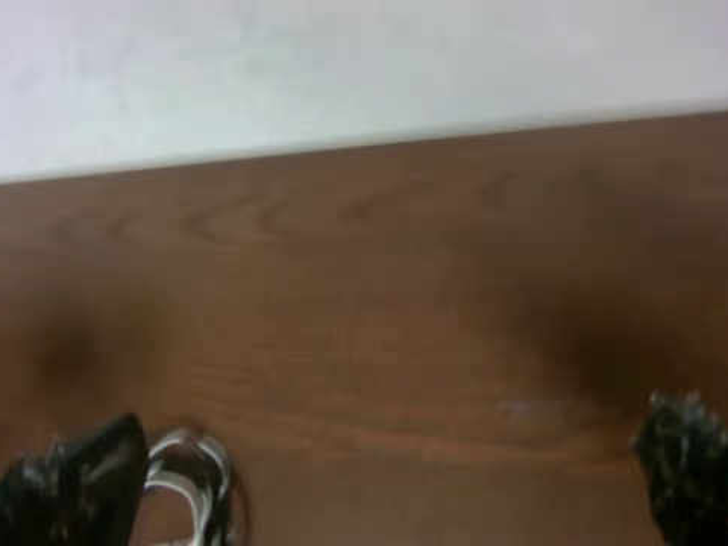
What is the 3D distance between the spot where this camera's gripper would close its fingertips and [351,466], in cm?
29.4

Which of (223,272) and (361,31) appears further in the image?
(223,272)

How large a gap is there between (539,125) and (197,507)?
0.477m

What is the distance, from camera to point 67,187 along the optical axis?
674 mm

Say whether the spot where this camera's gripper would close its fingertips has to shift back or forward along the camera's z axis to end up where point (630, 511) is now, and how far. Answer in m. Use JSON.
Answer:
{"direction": "forward", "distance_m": 0.208}

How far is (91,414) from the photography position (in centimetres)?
45.5

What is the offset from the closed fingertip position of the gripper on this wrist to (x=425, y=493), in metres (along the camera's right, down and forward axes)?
(0.040, 0.120, 0.248)

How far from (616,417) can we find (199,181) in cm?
51.1

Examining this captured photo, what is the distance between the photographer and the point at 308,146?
0.589 meters

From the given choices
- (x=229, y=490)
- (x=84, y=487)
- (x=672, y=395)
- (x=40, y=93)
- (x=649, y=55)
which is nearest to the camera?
(x=84, y=487)

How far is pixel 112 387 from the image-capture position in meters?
0.467

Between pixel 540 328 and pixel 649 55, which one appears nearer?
pixel 540 328

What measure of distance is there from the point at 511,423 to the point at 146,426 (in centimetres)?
30.7

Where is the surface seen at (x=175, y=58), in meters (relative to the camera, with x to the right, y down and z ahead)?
(-0.198, -0.226, 0.521)

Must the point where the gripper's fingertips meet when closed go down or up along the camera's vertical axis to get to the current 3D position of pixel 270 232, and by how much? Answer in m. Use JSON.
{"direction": "up", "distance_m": 0.077}

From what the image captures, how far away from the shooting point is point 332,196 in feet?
1.748

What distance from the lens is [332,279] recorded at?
0.470m

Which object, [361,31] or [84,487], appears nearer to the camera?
[84,487]

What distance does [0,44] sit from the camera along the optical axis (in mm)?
542

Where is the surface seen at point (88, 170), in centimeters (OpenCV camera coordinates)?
(-37.6, -14.0, 68.3)

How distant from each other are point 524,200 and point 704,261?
0.513ft

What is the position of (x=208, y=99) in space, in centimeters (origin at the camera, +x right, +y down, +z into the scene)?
(-17.5, -19.6, 56.0)

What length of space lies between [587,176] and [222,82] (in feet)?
1.285

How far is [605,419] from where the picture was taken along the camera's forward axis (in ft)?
1.107

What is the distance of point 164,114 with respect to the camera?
0.587 metres

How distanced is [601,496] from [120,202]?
23.70 inches

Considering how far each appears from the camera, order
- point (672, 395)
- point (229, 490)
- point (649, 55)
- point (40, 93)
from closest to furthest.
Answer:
point (672, 395), point (229, 490), point (649, 55), point (40, 93)
